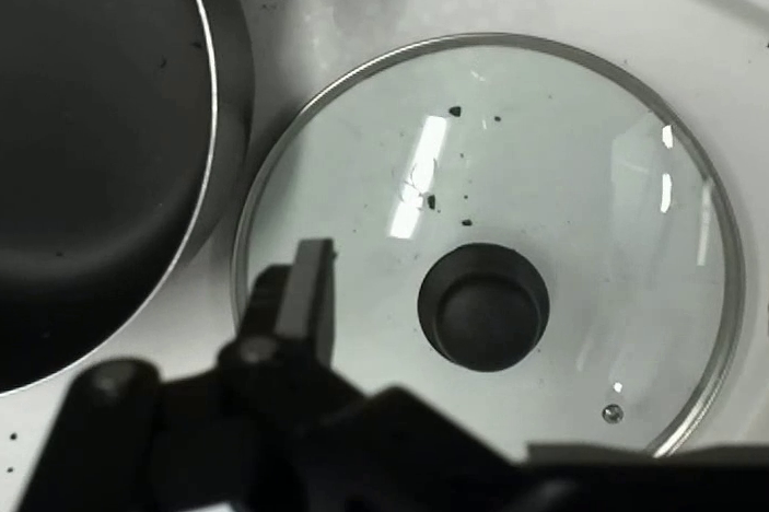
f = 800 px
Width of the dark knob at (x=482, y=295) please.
Around 0.059 m

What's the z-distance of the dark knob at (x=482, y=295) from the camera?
Around 0.371 m

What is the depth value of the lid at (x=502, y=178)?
Around 0.396 m

